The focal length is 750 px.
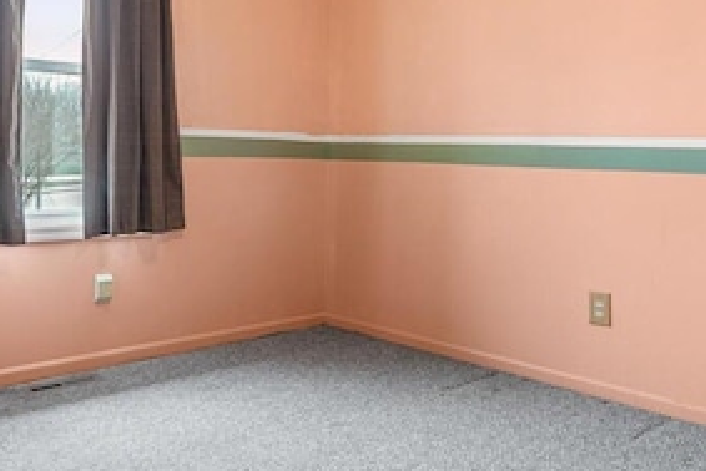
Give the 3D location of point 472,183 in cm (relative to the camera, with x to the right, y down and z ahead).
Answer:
(53, -25, 358)

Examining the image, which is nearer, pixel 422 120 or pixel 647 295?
pixel 647 295

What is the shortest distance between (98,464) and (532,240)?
2.03m

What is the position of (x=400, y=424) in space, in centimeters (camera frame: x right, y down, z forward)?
(14, 65, 276)

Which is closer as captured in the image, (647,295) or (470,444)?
(470,444)

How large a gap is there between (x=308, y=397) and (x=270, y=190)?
1.26m

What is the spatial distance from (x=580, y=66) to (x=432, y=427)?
1582mm

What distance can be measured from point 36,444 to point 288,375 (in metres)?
1.18

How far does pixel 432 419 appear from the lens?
2831mm

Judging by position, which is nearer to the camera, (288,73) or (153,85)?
(153,85)

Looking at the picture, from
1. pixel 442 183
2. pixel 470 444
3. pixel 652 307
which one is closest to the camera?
pixel 470 444

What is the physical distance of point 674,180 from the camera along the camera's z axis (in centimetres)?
301

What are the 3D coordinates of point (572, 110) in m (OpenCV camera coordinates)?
(0.88, -0.53, 3.25)

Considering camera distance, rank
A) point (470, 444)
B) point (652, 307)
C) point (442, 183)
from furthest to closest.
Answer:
1. point (442, 183)
2. point (652, 307)
3. point (470, 444)

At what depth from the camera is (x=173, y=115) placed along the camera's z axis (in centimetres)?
329

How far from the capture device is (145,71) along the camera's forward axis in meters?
3.18

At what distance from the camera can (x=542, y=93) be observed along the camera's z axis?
3.33 meters

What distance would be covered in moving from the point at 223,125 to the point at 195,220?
491 mm

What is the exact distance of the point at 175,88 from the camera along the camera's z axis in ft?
11.0

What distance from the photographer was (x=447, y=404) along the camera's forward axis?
3005 millimetres

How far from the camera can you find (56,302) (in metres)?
3.02

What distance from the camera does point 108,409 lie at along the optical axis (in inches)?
107

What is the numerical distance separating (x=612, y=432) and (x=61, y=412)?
193 centimetres
